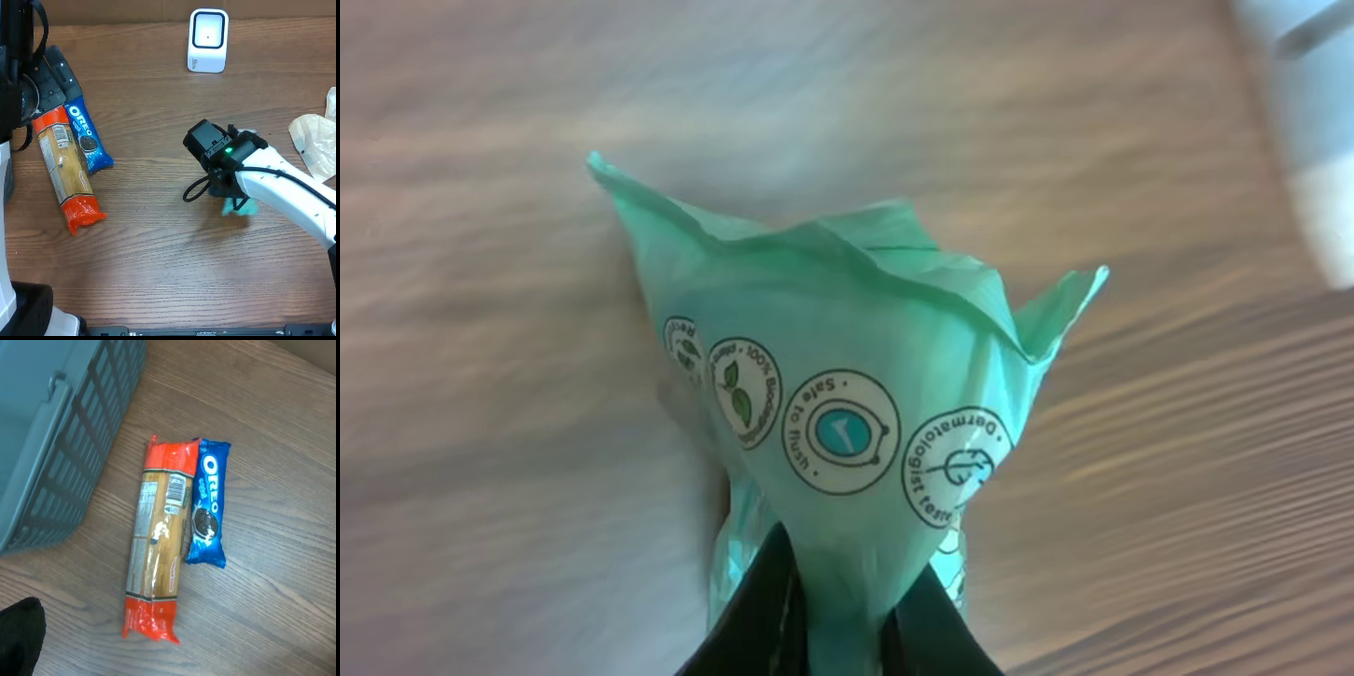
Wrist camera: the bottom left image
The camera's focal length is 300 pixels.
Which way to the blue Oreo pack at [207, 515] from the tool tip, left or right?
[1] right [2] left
[1] right
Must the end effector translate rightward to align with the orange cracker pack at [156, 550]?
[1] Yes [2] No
[2] No
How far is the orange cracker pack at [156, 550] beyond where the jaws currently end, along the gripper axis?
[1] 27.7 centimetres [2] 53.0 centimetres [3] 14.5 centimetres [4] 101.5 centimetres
[1] 27.7 centimetres
